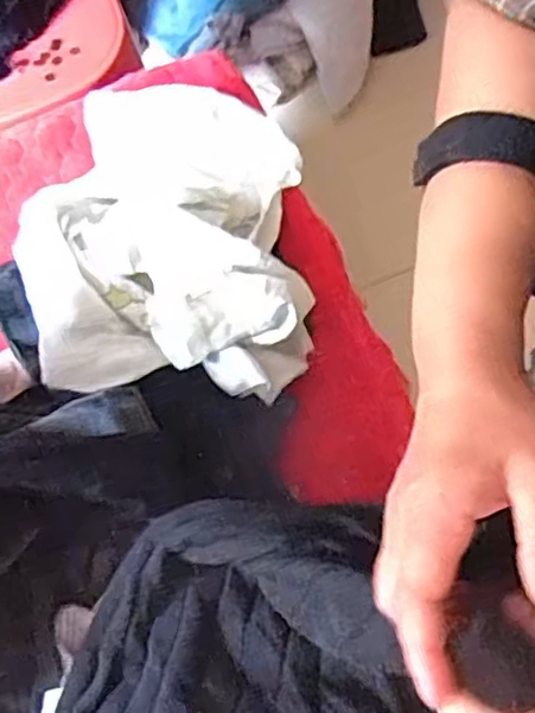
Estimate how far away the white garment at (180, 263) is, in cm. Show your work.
Edge pixels: (151, 85), (149, 375)
True span ≈ 30.7 cm
Span in pixels = √((151 - 149)² + (375 - 85)²) = 290 px
Focal length ≈ 730 px
Distance = focal length × true span / span in pixels = 730 × 30.7 / 290 = 77.3 cm
